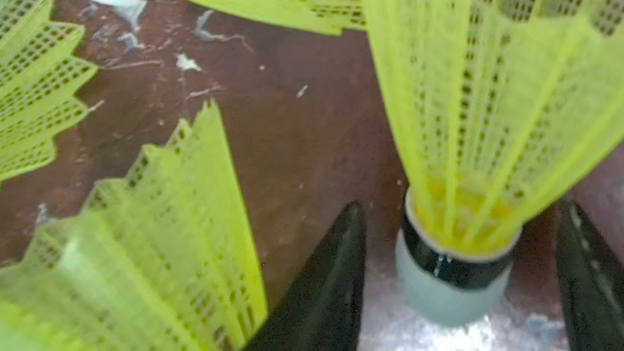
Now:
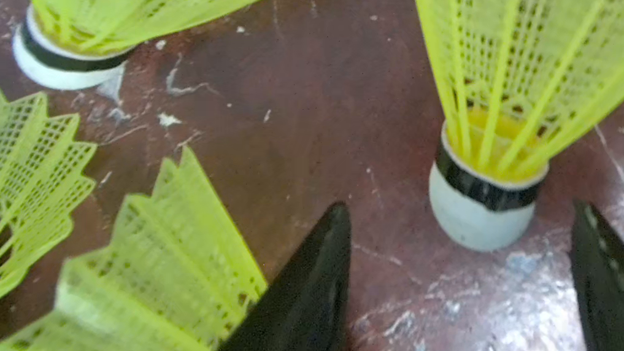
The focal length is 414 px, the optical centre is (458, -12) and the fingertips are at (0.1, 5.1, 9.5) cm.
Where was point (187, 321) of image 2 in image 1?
[186, 311]
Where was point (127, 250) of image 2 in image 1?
[142, 212]
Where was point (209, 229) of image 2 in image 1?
[220, 203]
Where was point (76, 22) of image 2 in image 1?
out of view
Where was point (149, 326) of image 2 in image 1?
[149, 309]
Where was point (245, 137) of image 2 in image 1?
[270, 107]
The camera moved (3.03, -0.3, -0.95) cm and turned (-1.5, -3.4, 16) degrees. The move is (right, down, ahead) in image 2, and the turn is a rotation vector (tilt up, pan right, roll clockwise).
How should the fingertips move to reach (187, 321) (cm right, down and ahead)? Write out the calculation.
Match in image 1: (186, 311)
Lens distortion: small
Corrected for the turn = (186, 311) rotated by (1.5, 3.4, -16) degrees = (316, 340)
Shift in x = 316 - 187 = 129 px
Pixels from centre = 316 - 458 = -142 px
Depth = (focal length * move right - pixels from centre * move ahead) / shift = (414 * 3.03 - (-142) * (-0.95)) / 129 = (1254.42 - 134.9) / 129 = 1119.52 / 129 = 8.7 cm
Right of the camera ~ -5.7 cm
Down from the camera ~ 6.5 cm
Offset = (right, down, depth) - fingertips = (-5.7, 6.5, 8.7) - (0.1, 5.1, 9.5) = (-5.8, 1.4, -0.8) cm
Between the fingers? no
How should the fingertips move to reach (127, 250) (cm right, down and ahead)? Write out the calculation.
Match in image 1: (142, 212)
Lens distortion: small
Corrected for the turn = (142, 212) rotated by (1.5, 3.4, -16) degrees = (251, 261)
Shift in x = 251 - 127 = 124 px
Pixels from centre = 251 - 458 = -207 px
Depth = (focal length * move right - pixels from centre * move ahead) / shift = (414 * 3.03 - (-207) * (-0.95)) / 124 = (1254.42 - 196.65) / 124 = 1057.77 / 124 = 8.5 cm
Right of the camera ~ -6.8 cm
Down from the camera ~ 5.0 cm
Offset = (right, down, depth) - fingertips = (-6.8, 5.0, 8.5) - (0.1, 5.1, 9.5) = (-6.9, -0.1, -1.0) cm
Between the fingers? no
